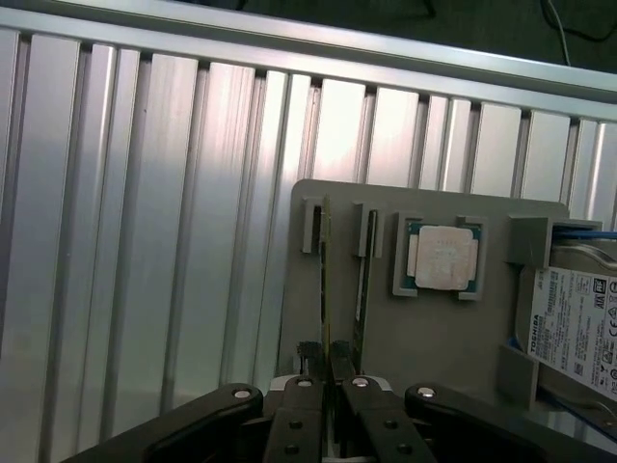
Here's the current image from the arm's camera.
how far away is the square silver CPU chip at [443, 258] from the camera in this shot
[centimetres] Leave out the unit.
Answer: 25.9
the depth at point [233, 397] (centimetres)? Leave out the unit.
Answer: 9.4
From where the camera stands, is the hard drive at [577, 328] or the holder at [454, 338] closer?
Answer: hard drive
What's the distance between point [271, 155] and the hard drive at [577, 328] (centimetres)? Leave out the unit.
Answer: 21.9
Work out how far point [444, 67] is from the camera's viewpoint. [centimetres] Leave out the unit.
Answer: 27.8
